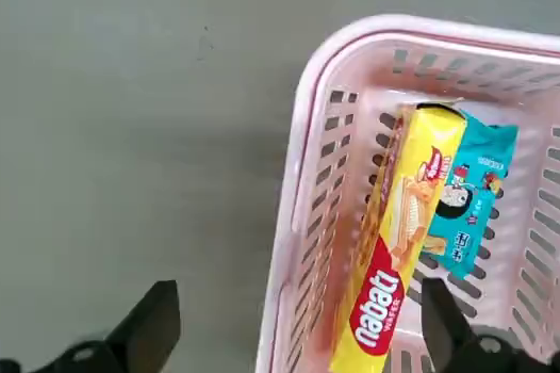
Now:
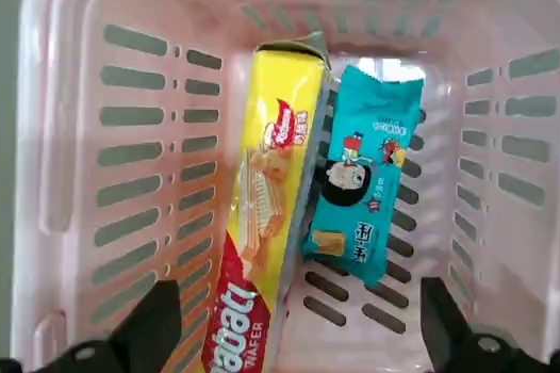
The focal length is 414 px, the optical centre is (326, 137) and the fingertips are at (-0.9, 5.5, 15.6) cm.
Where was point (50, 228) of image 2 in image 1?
[297, 230]
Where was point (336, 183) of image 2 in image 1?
[445, 201]
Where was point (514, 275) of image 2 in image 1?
out of view
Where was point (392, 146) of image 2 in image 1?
[491, 177]
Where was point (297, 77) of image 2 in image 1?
[447, 131]
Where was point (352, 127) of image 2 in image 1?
[461, 159]
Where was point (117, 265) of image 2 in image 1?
[308, 251]
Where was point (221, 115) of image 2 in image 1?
[352, 137]
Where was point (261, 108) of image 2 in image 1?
[418, 150]
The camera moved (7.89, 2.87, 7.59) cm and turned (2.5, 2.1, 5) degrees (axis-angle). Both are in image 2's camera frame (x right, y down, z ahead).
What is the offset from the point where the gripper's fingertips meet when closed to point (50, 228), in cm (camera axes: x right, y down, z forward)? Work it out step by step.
Same point in image 1: (297, 230)
Lens distortion: small
With the camera's turn undone = (297, 230) rotated by (-2.5, -2.1, -5) degrees = (290, 252)
Parallax in x = 290 - 50 = 240 px
Pixels from centre = 290 - 326 = -36 px
Depth = (focal length · move right - pixels from centre · move ahead) / parallax = (414 · 7.89 - (-36) · 7.59) / 240 = (3266.46 - (-273.24)) / 240 = 3539.7 / 240 = 14.7 cm
Right of the camera = (x - centre x) · depth / focal length = (50 - 326) · 14.7 / 414 = -9.8 cm
Down from the camera = (y - centre y) · depth / focal length = (228 - 137) · 14.7 / 414 = 3.2 cm
From the fingertips = (right, down, depth) - fingertips = (-9.8, 3.2, 14.7) - (-0.9, 5.5, 15.6) = (-8.9, -2.3, -0.9) cm
Is that point where the fingertips would close? no
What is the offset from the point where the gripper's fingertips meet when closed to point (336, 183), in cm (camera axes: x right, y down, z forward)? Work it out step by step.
Same point in image 1: (445, 201)
Lens distortion: small
With the camera's turn undone = (445, 201) rotated by (-2.5, -2.1, -5) degrees = (435, 209)
Parallax in x = 435 - 336 = 99 px
Pixels from centre = 435 - 326 = 109 px
Depth = (focal length · move right - pixels from centre · move ahead) / parallax = (414 · 7.89 - 109 · 7.59) / 99 = (3266.46 - 827.31) / 99 = 2439.15 / 99 = 24.6 cm
Right of the camera = (x - centre x) · depth / focal length = (336 - 326) · 24.6 / 414 = 0.6 cm
Down from the camera = (y - centre y) · depth / focal length = (183 - 137) · 24.6 / 414 = 2.7 cm
From the fingertips = (right, down, depth) - fingertips = (0.6, 2.7, 24.6) - (-0.9, 5.5, 15.6) = (1.5, -2.8, 9.0) cm
Is that point where the fingertips would close? no
